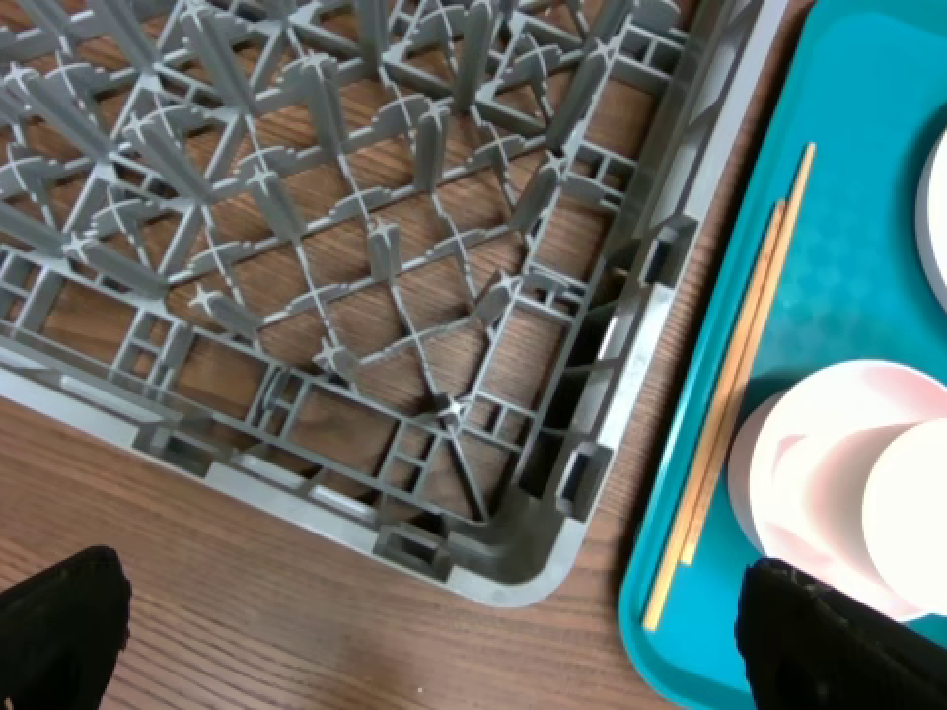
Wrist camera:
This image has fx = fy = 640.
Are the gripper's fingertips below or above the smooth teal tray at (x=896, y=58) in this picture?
below
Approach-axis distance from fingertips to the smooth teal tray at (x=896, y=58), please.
approximately 33.2 centimeters
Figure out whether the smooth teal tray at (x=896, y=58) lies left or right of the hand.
right
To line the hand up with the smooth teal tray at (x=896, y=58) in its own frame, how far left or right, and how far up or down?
26.4 centimeters to the right and 6.6 centimeters up
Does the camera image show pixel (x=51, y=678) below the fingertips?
yes
